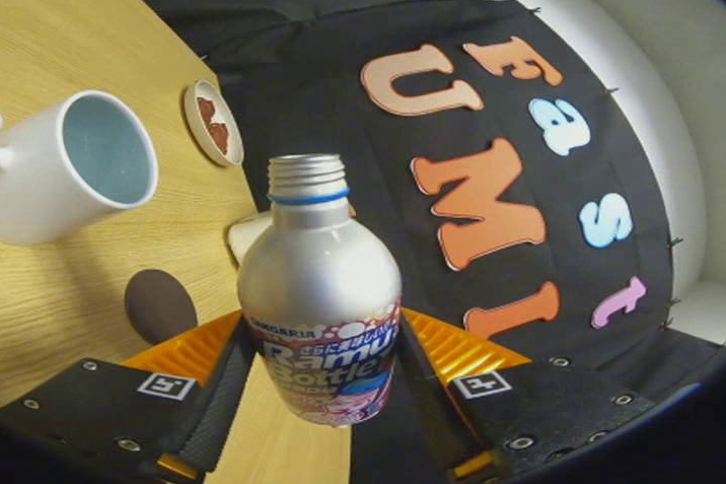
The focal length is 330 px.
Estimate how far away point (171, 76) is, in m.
0.445
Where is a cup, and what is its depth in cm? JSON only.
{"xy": [59, 164], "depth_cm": 9.2}
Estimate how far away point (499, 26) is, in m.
0.756
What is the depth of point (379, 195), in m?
0.738
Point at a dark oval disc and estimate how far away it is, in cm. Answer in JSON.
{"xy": [159, 304], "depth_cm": 25.2}
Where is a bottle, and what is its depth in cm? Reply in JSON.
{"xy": [319, 286], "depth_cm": 10.2}
